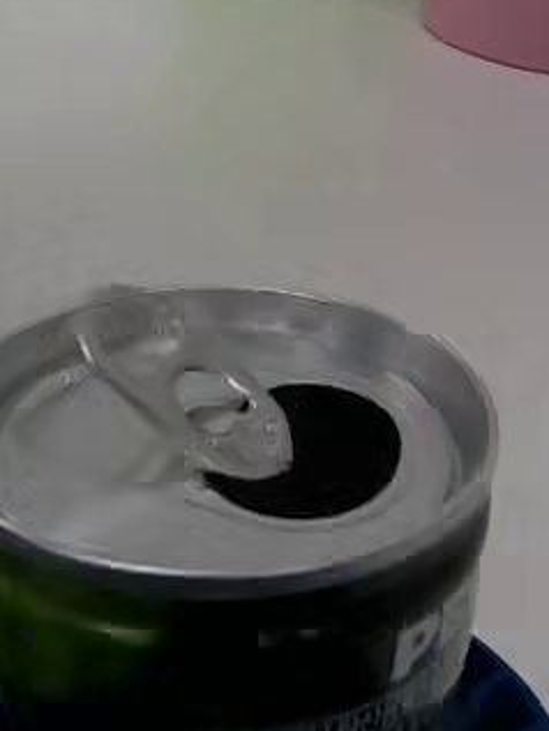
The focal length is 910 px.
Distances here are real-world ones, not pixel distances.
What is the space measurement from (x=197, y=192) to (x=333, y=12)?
24.4 centimetres

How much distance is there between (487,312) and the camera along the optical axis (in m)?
0.295

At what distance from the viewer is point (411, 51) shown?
1.594 feet

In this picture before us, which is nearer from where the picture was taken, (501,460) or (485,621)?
(485,621)

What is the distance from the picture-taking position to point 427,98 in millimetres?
436

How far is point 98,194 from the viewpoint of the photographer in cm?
33.7

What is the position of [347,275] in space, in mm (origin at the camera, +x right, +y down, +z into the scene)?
(24, -30, 306)

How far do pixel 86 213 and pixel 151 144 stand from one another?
0.211ft

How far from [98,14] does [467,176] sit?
250mm

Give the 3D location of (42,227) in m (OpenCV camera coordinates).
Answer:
(-0.082, -0.049, 0.315)

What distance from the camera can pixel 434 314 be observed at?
0.956 ft

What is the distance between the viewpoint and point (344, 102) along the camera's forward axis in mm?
424

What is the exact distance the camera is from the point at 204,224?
0.326 meters

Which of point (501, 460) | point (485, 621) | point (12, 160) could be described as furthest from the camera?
point (12, 160)

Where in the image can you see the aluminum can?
[215, 612]

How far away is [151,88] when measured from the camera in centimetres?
42.0

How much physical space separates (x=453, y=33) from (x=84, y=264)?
29.0cm
